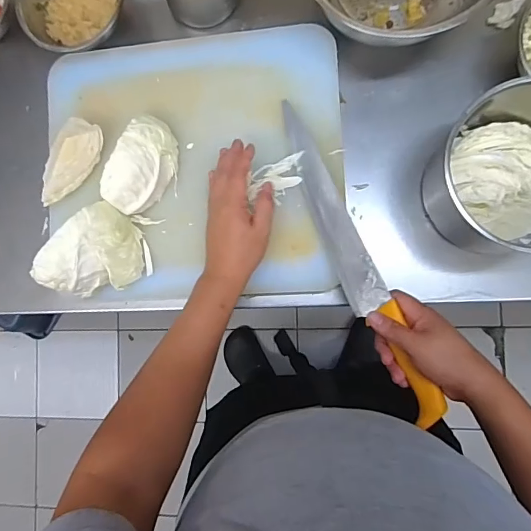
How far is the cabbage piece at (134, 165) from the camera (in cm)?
54.1
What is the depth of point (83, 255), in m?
0.503
